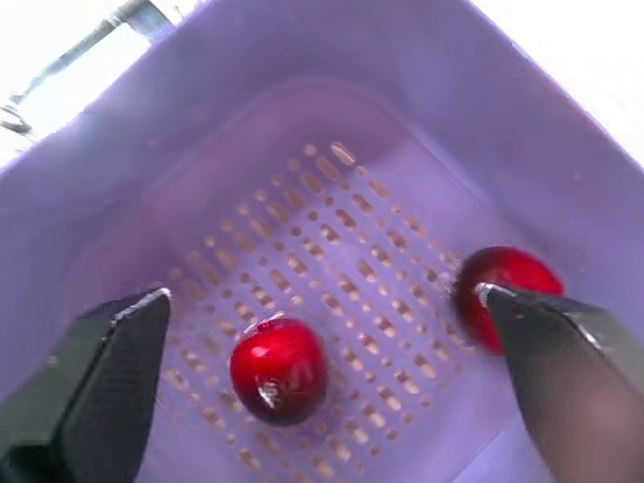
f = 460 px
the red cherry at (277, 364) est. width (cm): 3
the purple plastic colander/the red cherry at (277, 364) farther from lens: purple plastic colander
